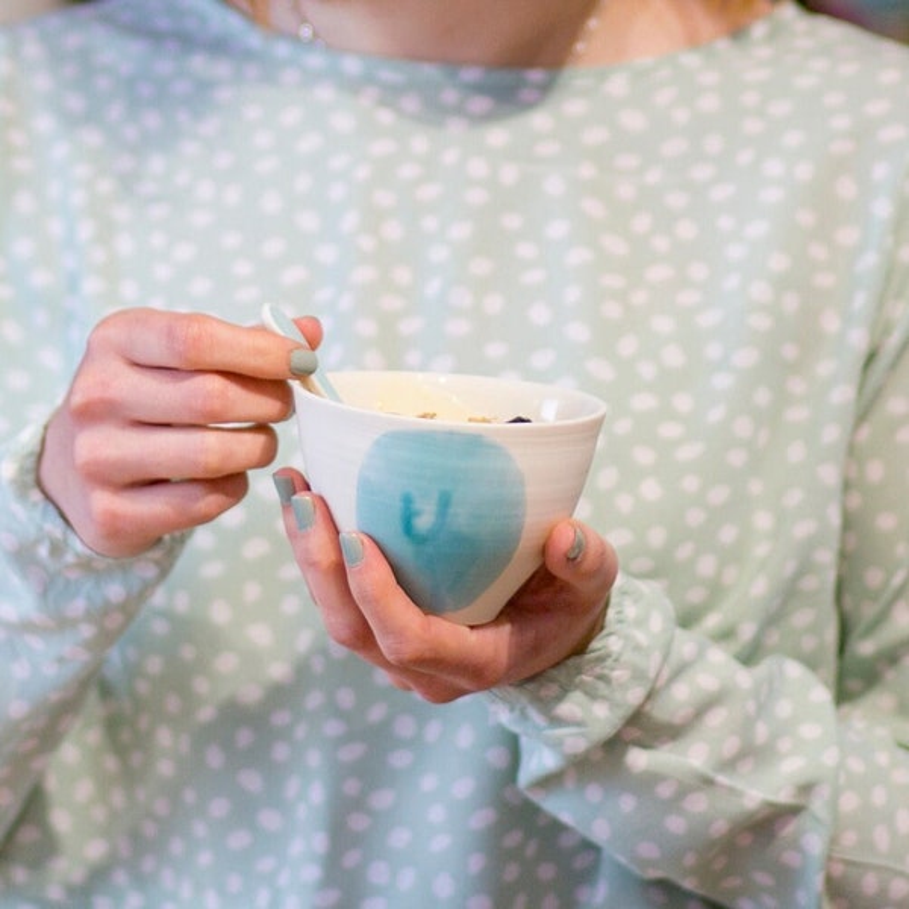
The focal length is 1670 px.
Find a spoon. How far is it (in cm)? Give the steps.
Location: (296, 335)
Edge pixels: (267, 303), (338, 402)
Apparent size = √((338 - 267)² + (402 - 303)²) = 122 px
Real size ≈ 4.6 cm
Depth = focal length · real size / apparent size = 1670 · 4.6 / 122 = 63.0 cm
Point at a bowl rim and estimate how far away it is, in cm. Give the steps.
Location: (453, 421)
Edge pixels: (296, 391), (605, 409)
Apparent size = √((605 - 296)² + (409 - 391)²) = 310 px
Real size ≈ 11.3 cm
Depth = focal length · real size / apparent size = 1670 · 11.3 / 310 = 60.9 cm
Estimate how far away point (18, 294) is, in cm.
87.0
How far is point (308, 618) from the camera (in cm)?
81.5
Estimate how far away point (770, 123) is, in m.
0.885
